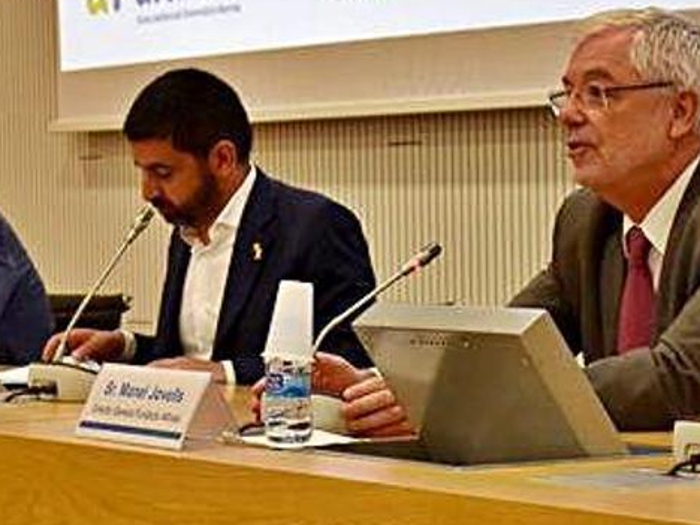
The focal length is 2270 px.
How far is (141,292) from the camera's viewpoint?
606 cm

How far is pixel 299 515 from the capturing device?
240cm

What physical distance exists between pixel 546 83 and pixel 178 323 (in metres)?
0.95

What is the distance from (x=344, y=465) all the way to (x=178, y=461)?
241 millimetres

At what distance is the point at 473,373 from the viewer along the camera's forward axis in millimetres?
2489

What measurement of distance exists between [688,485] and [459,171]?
9.37ft

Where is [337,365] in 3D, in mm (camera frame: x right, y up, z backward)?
(-18, -142, -3124)

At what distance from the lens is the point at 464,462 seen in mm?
2562

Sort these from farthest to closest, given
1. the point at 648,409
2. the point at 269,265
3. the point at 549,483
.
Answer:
the point at 269,265 > the point at 648,409 > the point at 549,483

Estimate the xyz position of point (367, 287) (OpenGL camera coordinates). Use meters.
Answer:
(0.03, -0.05, -4.11)

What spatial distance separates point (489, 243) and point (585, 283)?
5.30 feet

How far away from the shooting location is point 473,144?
499 centimetres

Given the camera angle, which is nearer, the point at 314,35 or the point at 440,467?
the point at 440,467

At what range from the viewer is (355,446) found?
2.69 meters

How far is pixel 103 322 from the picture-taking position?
5256mm

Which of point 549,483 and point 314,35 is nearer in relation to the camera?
point 549,483

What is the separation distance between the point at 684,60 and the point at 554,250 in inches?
16.2

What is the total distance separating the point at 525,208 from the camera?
4.89 meters

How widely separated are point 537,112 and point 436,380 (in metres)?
2.33

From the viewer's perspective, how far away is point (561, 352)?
96.1 inches

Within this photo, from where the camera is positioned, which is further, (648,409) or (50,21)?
(50,21)

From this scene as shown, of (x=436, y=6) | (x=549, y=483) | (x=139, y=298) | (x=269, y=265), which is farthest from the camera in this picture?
(x=139, y=298)

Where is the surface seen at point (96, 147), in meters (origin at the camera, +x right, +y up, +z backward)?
(-0.69, 0.31, -6.12)
